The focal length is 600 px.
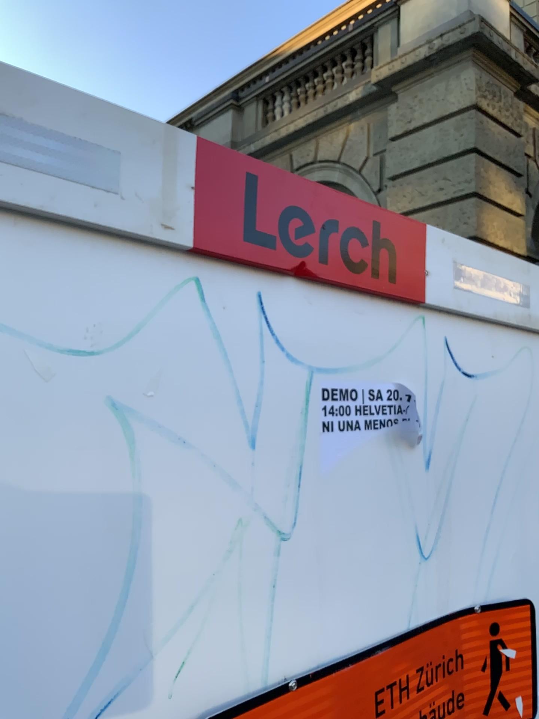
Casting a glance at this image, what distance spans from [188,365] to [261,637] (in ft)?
1.27

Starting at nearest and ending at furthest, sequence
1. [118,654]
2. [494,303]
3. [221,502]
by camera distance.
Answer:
1. [118,654]
2. [221,502]
3. [494,303]

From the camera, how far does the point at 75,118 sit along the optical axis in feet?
2.16

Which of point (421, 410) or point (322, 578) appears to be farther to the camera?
point (421, 410)

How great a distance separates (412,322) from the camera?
3.65 ft

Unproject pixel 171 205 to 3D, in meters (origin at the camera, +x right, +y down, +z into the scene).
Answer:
(-0.12, -0.18, 0.75)

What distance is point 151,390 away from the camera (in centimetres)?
74

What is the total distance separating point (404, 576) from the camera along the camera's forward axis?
1.05 meters

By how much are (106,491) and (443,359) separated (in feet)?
2.37

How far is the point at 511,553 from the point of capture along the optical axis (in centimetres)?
127

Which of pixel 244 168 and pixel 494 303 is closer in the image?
pixel 244 168

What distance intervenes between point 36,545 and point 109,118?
1.57ft

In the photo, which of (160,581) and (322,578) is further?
(322,578)

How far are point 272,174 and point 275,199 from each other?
0.04m

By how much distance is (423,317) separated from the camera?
1141 mm

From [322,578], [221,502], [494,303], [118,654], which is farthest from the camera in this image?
[494,303]

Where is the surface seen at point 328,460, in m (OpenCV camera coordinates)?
(0.09, 0.17, 0.94)

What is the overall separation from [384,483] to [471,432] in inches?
12.0

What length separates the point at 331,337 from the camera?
961 millimetres

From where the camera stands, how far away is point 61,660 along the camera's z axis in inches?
25.4

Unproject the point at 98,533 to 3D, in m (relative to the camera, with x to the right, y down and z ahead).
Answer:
(-0.19, 0.20, 0.68)

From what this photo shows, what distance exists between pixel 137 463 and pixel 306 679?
42cm

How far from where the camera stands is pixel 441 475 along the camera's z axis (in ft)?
3.72
